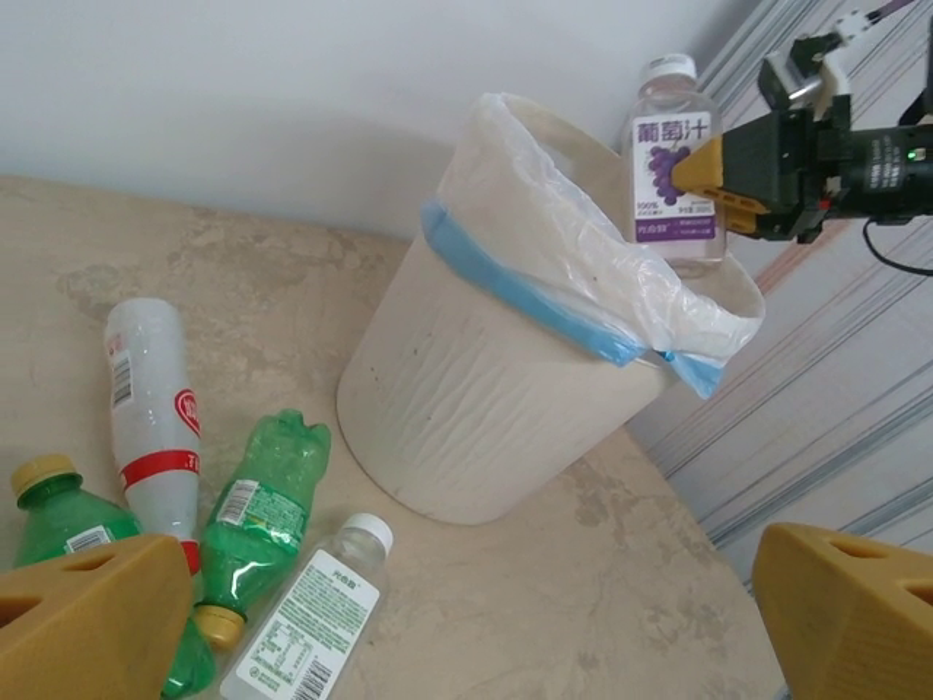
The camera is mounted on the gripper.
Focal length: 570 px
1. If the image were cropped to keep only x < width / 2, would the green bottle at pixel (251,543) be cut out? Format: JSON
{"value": "no"}
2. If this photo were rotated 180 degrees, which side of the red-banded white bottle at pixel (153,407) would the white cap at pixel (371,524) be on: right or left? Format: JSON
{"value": "left"}
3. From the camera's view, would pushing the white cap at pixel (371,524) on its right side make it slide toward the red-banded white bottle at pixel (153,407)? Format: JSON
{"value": "yes"}
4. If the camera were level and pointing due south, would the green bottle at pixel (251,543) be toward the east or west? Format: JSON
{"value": "east"}
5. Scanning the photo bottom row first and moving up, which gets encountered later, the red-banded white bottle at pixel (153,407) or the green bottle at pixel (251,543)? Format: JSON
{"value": "the red-banded white bottle"}
